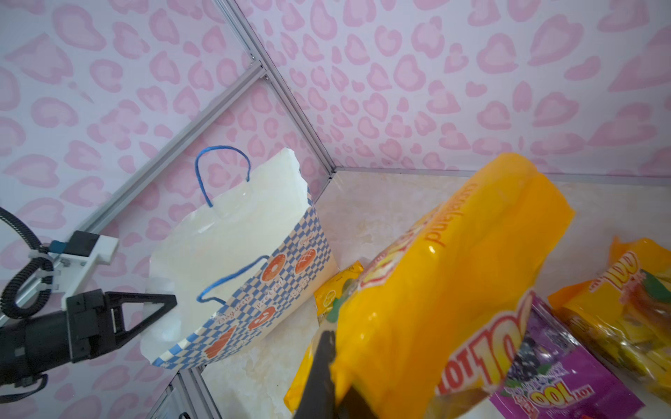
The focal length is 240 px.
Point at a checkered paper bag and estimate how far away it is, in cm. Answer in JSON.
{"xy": [206, 264], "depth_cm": 39.6}
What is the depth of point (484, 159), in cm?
55.1
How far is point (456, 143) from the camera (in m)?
0.562
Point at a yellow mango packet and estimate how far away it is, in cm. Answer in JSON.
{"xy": [595, 310], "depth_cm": 27.4}
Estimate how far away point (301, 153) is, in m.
0.851
